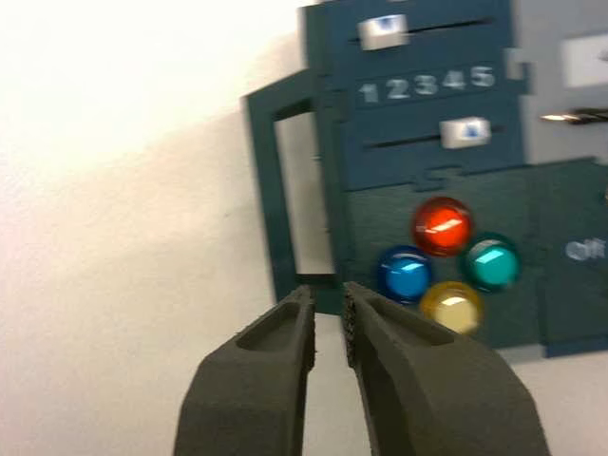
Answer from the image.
> Looking at this photo, what's the depth of the spot at (200, 32), in meters? Leave out the unit.
0.293
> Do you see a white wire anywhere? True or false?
False.
> Give a pixel on a blue button, and its distance along the optical axis in meters. (Use NOT_FOUND if it's out of view.)
(404, 275), 0.215 m
